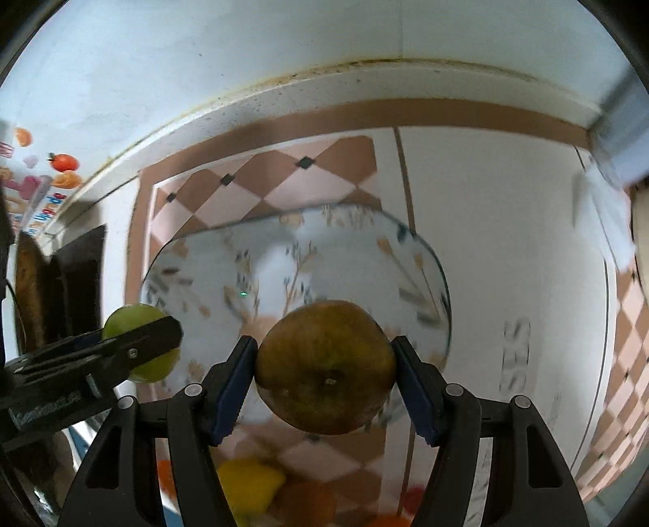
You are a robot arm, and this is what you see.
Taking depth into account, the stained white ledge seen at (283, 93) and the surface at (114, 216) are 310 mm apart.
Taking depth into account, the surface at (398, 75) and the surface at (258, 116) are 140 mm apart.
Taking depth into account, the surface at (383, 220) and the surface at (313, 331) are 96 mm apart.
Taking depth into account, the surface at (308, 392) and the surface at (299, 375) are 8 mm apart.
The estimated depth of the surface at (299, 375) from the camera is 92 mm.
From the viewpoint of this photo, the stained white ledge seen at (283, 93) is 182 mm away.
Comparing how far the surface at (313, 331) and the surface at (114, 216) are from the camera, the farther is the surface at (114, 216).
